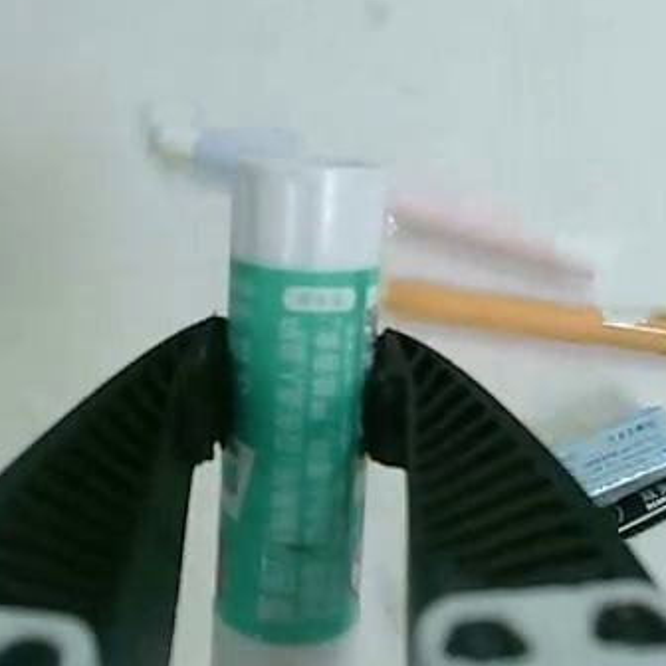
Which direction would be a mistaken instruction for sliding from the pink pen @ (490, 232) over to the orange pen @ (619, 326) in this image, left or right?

Left.

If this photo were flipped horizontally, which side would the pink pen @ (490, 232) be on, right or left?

Left.

